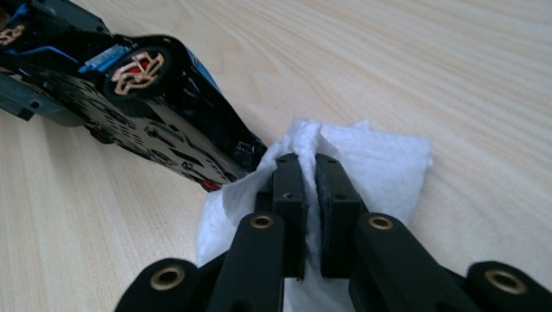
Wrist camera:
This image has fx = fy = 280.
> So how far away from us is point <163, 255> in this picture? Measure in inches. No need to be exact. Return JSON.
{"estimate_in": 5}
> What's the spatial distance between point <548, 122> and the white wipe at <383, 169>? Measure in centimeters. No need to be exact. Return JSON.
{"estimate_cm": 8}
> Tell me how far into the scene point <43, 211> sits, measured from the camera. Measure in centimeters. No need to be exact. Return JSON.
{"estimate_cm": 15}
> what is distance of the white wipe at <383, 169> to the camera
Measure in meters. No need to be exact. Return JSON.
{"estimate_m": 0.10}
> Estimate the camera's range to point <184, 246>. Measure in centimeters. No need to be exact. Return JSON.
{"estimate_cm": 11}
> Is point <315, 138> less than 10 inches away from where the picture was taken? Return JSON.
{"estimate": true}
